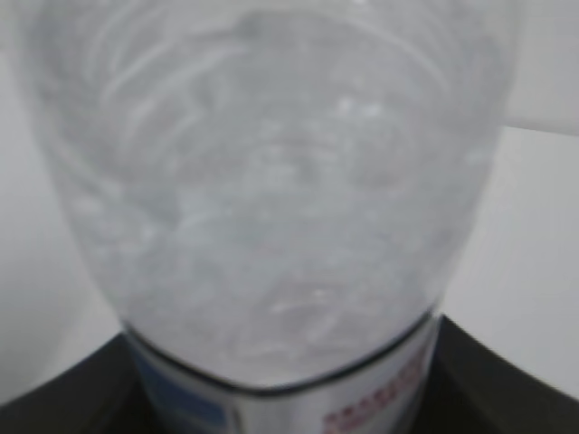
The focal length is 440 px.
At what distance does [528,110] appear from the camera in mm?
476

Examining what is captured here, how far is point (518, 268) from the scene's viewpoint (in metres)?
0.344

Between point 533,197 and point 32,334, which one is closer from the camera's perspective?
point 32,334

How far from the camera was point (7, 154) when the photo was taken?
402 millimetres

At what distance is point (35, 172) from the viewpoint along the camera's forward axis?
388 mm

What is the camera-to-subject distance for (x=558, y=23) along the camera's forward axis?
16.08 inches

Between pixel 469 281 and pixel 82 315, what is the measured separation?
0.274m

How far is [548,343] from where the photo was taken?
29.9 centimetres

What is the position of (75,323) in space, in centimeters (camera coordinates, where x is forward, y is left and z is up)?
(29.2, 14.1, -8.0)

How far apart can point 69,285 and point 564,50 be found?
475mm

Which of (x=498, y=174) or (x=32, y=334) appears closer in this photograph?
(x=32, y=334)

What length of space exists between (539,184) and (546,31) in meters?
0.143

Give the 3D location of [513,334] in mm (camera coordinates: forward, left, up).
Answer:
(302, -150, -91)

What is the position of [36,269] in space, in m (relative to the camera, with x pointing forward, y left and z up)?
(0.319, 0.181, -0.049)

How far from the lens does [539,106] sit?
0.470 meters

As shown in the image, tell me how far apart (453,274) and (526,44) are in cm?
24.6

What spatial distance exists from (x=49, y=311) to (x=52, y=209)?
9.7 cm

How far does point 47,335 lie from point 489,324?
0.293 m

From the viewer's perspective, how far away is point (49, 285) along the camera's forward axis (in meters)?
0.310

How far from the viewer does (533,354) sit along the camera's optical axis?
0.292 m

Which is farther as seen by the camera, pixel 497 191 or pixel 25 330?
pixel 497 191
